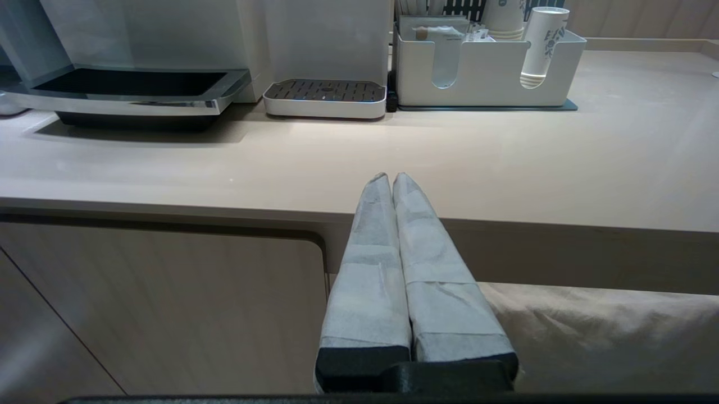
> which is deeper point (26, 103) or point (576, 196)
point (26, 103)
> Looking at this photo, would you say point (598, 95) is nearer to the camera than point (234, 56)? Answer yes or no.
No
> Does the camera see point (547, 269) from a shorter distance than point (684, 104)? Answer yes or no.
Yes
